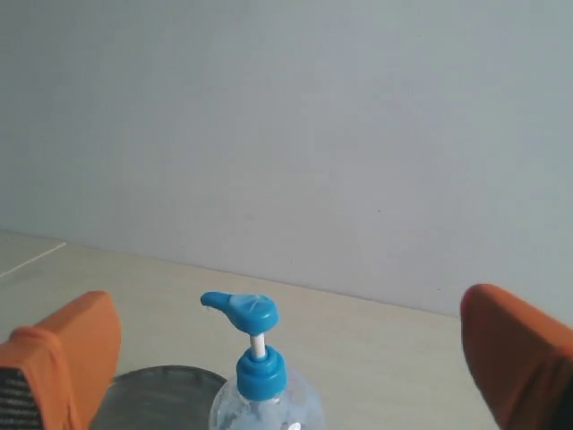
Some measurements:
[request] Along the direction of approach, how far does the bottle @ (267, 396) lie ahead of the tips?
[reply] 0.133 m
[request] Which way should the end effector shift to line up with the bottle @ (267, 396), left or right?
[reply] left
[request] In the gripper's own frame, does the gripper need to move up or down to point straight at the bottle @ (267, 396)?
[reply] down
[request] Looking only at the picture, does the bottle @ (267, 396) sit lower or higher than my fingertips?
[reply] lower
